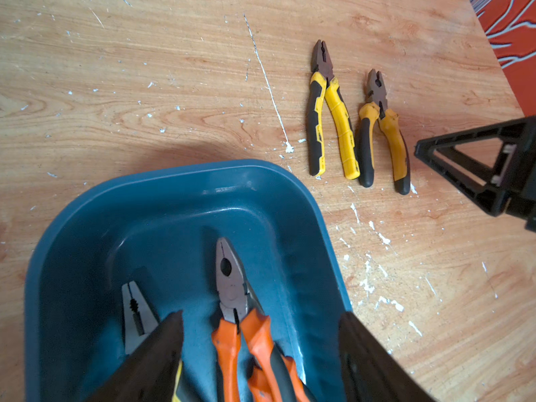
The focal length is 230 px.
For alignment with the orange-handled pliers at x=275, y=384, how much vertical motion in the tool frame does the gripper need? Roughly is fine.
Down by 8 centimeters.

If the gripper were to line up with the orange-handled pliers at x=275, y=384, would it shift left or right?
Right.

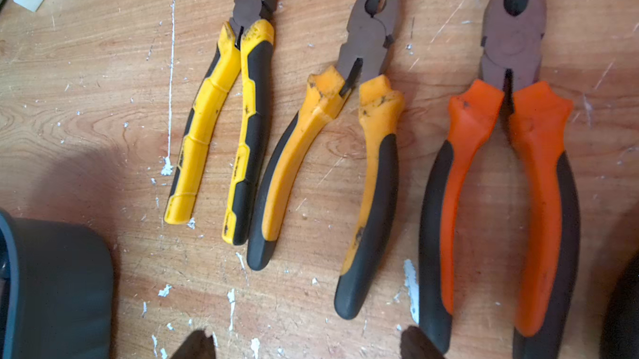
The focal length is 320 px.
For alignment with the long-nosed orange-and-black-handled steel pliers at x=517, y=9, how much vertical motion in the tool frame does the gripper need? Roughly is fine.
Up by 8 centimeters.

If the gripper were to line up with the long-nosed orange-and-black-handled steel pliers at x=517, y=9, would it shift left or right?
Right.

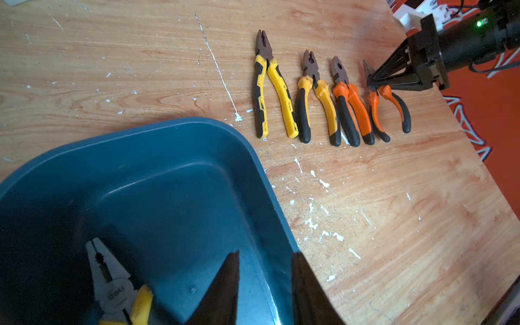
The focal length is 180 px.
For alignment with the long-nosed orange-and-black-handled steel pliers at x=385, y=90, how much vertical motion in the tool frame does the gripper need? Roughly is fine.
Up by 4 centimeters.

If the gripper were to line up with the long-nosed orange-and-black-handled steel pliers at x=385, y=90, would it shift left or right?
Right.

